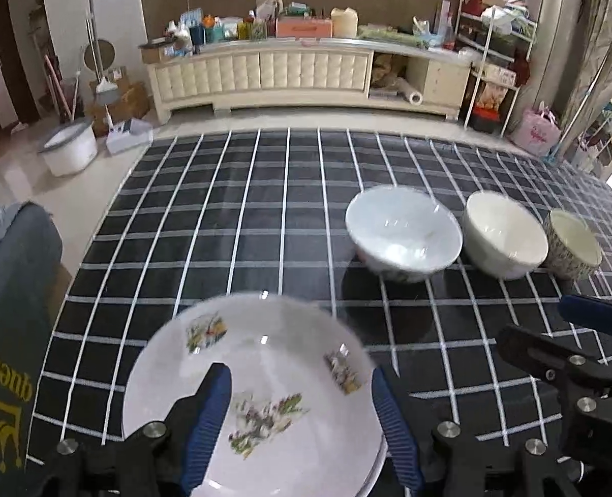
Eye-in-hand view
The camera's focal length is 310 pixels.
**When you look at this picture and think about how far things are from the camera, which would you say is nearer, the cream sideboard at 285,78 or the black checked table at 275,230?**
the black checked table

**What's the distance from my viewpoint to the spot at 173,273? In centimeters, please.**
30.4 cm

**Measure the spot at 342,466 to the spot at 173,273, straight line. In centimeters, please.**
24.4 cm

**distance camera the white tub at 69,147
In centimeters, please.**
110.3 cm

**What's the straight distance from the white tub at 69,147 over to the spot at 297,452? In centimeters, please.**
157.8 cm

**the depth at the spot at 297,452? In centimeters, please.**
17.9 cm

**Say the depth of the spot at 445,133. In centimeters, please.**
150.1 cm

